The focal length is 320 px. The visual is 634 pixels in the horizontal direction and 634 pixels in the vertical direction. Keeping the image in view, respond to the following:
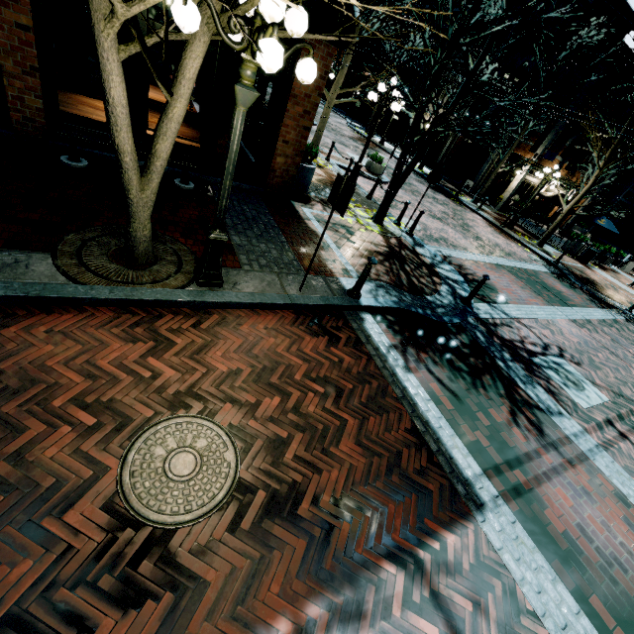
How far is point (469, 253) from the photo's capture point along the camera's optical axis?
12.0 m

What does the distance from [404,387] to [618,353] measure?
362 inches

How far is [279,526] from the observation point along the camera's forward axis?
2.88m

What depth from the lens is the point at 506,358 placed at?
6828mm

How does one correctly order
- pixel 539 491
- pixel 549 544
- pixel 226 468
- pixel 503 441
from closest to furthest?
pixel 226 468, pixel 549 544, pixel 539 491, pixel 503 441

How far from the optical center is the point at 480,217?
1897 cm

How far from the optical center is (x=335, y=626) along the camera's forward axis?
98.2 inches

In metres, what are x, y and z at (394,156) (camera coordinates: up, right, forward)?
(12.75, 6.16, 25.11)

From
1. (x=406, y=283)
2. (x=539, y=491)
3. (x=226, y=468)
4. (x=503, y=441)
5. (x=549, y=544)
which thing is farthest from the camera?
(x=406, y=283)

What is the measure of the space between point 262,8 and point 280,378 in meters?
3.76

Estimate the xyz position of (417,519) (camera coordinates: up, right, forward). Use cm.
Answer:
(-217, 108, 340)

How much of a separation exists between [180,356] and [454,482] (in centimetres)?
370

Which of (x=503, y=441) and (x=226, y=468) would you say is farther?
(x=503, y=441)

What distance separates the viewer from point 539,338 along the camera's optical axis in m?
8.32

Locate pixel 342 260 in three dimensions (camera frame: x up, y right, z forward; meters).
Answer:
(1.30, 0.58, 7.23)

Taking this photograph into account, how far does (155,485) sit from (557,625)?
4.06m

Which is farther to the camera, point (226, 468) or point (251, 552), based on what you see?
point (226, 468)

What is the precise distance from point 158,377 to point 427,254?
28.7ft

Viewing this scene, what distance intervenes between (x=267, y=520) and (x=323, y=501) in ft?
1.94

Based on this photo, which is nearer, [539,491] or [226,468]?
[226,468]

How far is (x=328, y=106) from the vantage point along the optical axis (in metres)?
12.8

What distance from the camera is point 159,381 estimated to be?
3516 millimetres

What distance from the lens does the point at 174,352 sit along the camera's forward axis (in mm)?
3883
